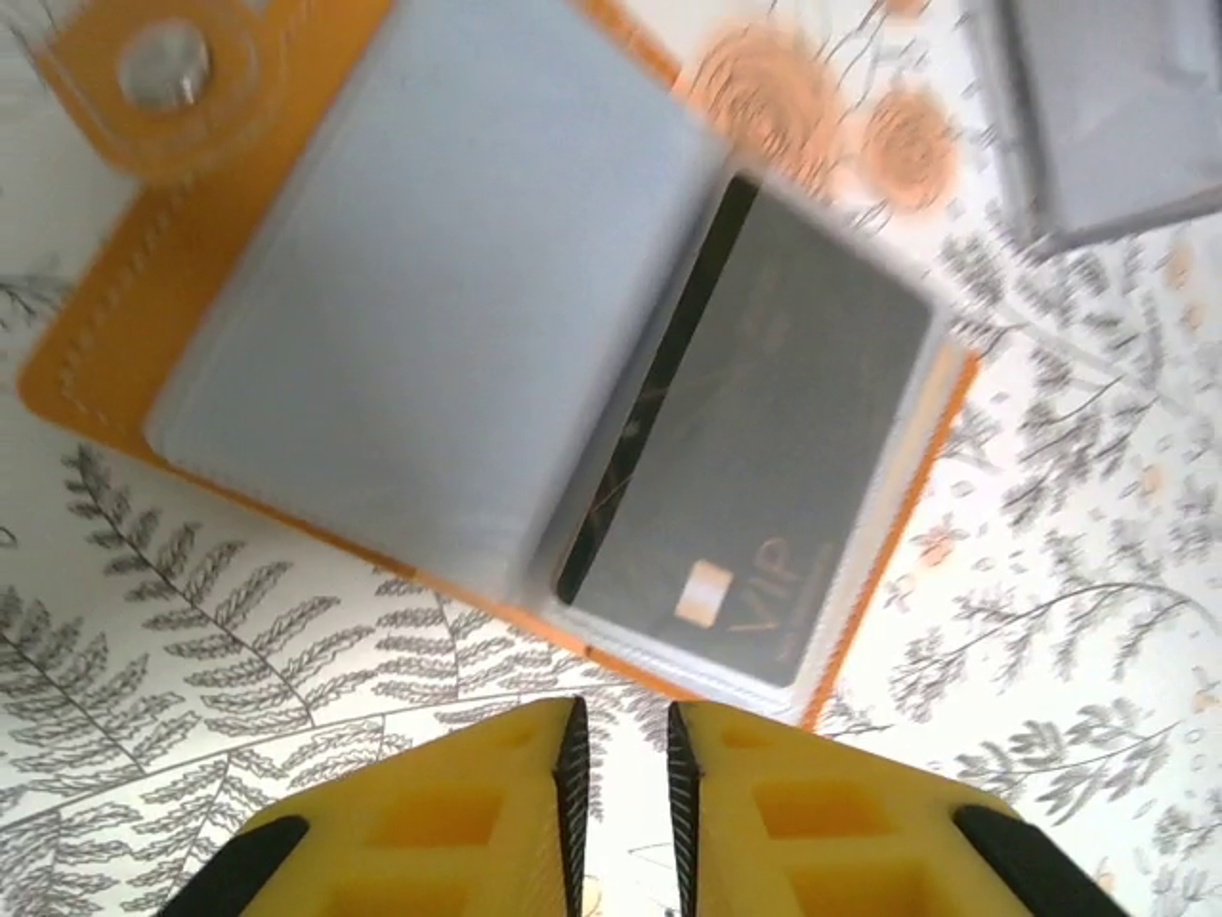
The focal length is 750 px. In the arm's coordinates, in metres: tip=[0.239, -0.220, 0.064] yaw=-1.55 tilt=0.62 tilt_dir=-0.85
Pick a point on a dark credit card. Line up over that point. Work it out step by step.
Dark credit card: pixel (764, 459)
Where the gripper would land: (502, 632)
Offset right in the image ≈ 0.048 m
Offset up in the image ≈ 0.031 m
Image right, in the arm's axes = (cos(yaw), sin(yaw)) = (cos(-1.55), sin(-1.55)) = (0.021, -1.000)
Image up, in the arm's axes = (-sin(yaw), cos(yaw)) = (1.000, 0.021)
Move = offset right · image right + offset up · image up = 0.048 · (0.021, -1.000) + 0.031 · (1.000, 0.021) = (0.032, -0.047) m
New position = tip + move = (0.239, -0.220) + (0.032, -0.047) = (0.271, -0.267) m
Length of the move = √(0.032² + (-0.047)²) = 0.057 m
Lined up to begin with (within 0.02 m)? 0.057 ≥ 0.02, so no
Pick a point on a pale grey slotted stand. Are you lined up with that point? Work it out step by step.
Pale grey slotted stand: pixel (1117, 106)
Where the gripper would land: (502, 632)
Offset right in the image ≈ 0.148 m
Offset up in the image ≈ 0.111 m
Image right, in the arm's axes = (cos(yaw), sin(yaw)) = (cos(-1.55), sin(-1.55)) = (0.021, -1.000)
Image up, in the arm's axes = (-sin(yaw), cos(yaw)) = (1.000, 0.021)
Move = offset right · image right + offset up · image up = 0.148 · (0.021, -1.000) + 0.111 · (1.000, 0.021) = (0.114, -0.146) m
New position = tip + move = (0.239, -0.220) + (0.114, -0.146) = (0.353, -0.366) m
Length of the move = √(0.114² + (-0.146)²) = 0.185 m
Lined up (within 0.02 m)? 0.185 ≥ 0.02, so no
